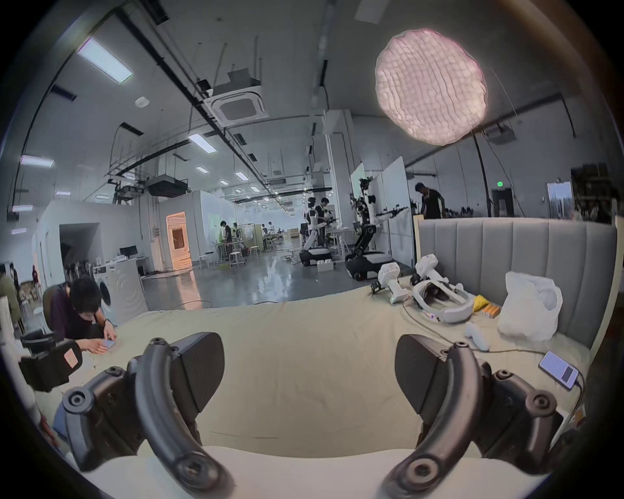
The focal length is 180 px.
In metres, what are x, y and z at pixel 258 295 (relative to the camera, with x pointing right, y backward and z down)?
(-0.805, -2.640, 0.688)

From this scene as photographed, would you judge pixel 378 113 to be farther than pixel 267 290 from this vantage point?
Yes

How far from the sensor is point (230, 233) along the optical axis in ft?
20.607

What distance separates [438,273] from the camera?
0.808 meters

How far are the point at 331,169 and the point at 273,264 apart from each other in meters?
3.681

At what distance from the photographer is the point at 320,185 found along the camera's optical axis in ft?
22.829

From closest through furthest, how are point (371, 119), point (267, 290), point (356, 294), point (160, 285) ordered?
point (356, 294), point (267, 290), point (160, 285), point (371, 119)

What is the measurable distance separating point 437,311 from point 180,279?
5593mm

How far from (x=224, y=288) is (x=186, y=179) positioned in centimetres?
552.8

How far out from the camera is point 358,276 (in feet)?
8.654

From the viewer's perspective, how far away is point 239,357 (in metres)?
0.523

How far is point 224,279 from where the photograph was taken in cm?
389.3

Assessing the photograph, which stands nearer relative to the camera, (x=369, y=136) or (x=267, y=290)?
(x=267, y=290)

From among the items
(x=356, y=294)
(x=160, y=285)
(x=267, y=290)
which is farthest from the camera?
(x=160, y=285)

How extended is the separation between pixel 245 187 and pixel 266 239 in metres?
2.450

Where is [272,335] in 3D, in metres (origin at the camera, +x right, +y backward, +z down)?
(-0.155, -0.666, 0.336)

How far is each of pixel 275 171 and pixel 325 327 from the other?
24.867 ft

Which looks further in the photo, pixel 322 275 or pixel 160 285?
pixel 160 285

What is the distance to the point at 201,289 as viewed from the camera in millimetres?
3316

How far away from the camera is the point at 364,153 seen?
245.76 inches

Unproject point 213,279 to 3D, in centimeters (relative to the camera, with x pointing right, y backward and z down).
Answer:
(-236.4, -397.8, 71.7)

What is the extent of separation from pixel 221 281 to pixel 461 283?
414.3 centimetres

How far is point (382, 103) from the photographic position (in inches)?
41.16
